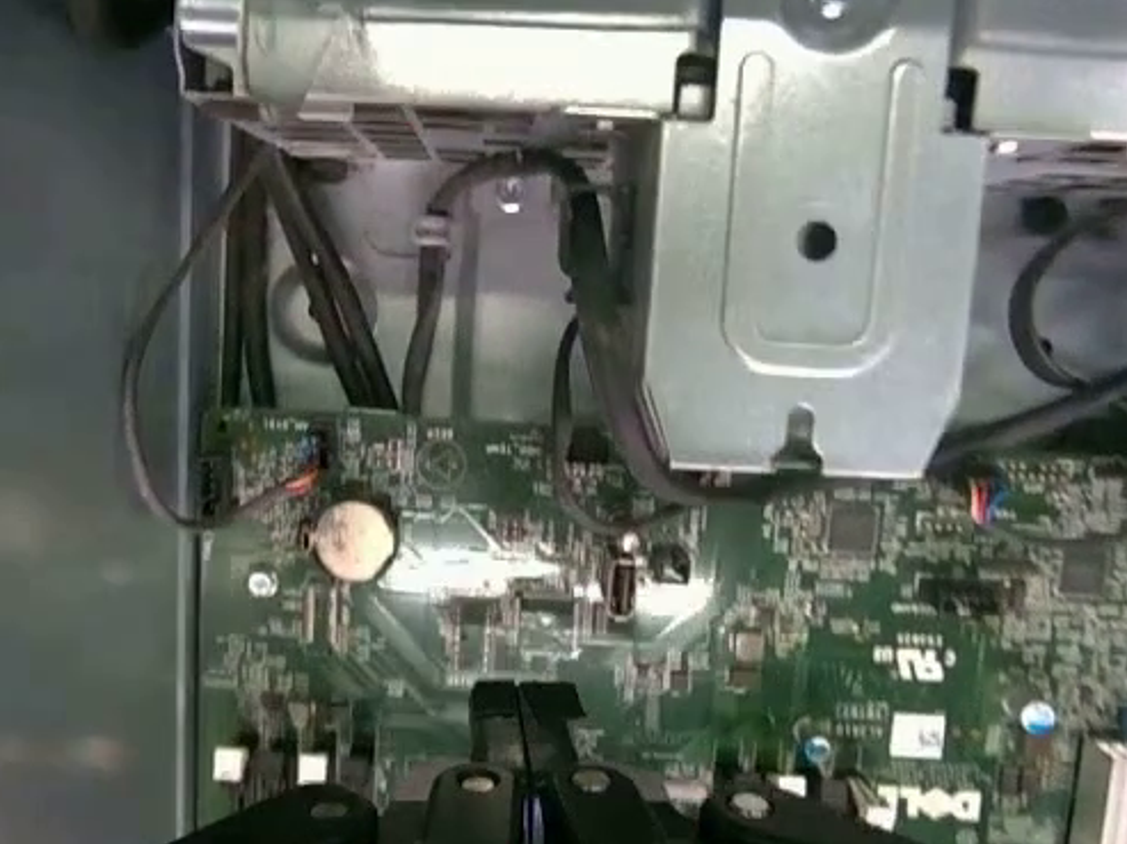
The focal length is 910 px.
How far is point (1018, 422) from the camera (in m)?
0.21
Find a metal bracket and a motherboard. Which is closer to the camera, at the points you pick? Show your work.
Metal bracket: at (805, 232), depth ≈ 13.5 cm
Motherboard: at (897, 639), depth ≈ 22.7 cm
Depths: 13.5 < 22.7
Closer to the camera: metal bracket
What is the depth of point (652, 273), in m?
0.14
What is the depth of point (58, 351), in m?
0.15
